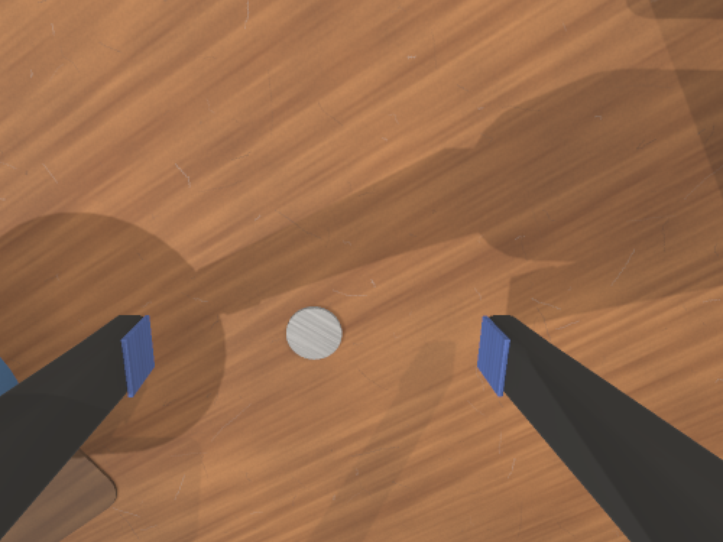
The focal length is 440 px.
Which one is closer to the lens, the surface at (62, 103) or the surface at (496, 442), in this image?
the surface at (62, 103)

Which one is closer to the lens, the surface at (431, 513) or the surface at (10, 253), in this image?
the surface at (10, 253)

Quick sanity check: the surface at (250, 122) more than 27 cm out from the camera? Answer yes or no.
no

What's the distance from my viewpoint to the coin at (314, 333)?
14.8 cm

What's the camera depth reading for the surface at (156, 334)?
14.8 cm

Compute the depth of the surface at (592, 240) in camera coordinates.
14.5 cm

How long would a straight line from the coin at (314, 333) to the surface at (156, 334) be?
5.5 cm

